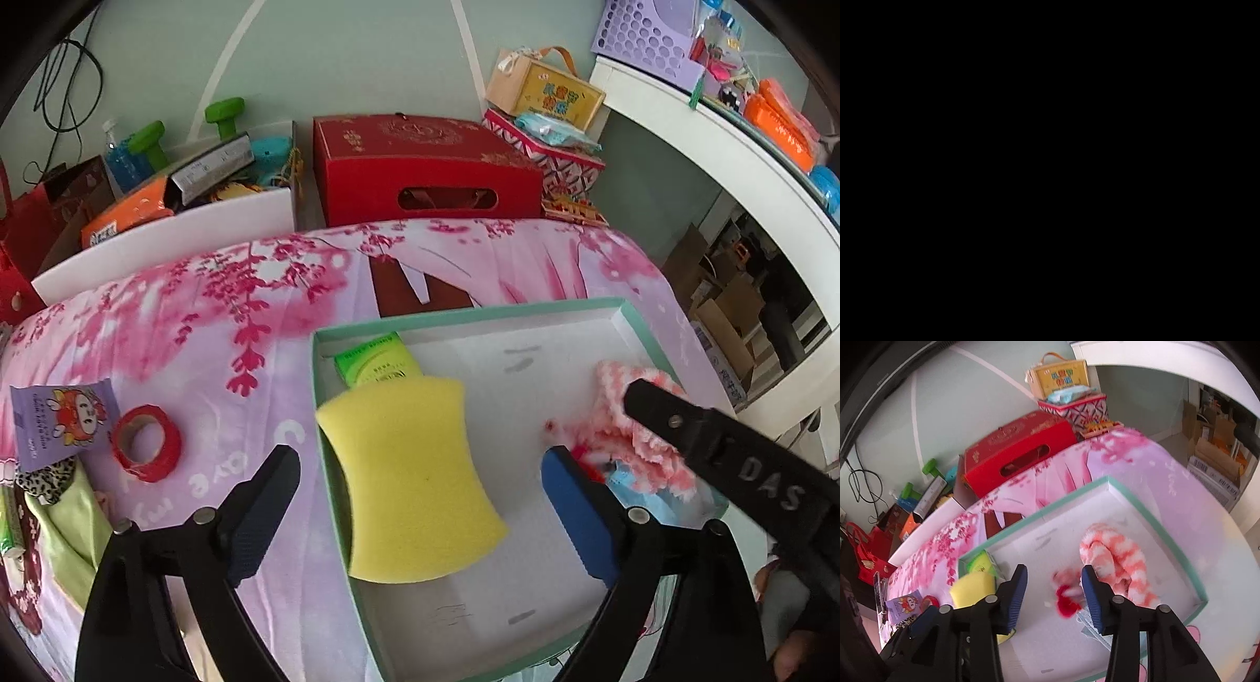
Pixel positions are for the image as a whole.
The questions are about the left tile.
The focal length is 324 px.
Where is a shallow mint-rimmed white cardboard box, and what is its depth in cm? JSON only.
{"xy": [472, 315], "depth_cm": 23.9}
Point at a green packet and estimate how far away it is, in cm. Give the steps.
Location: (376, 360)
Edge pixels: (339, 376), (410, 353)
Size in the image = sqrt((410 - 339)^2 + (376 - 353)^2) = 75 px
Physical size: about 4.8 cm
Distance from the camera = focal length * physical size / size in the image = 324 * 4.8 / 75 = 20.7 cm
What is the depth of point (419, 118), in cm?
48.0
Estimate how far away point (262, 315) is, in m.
0.239
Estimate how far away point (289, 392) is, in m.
0.209
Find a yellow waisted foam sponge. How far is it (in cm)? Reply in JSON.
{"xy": [415, 483], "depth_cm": 13.8}
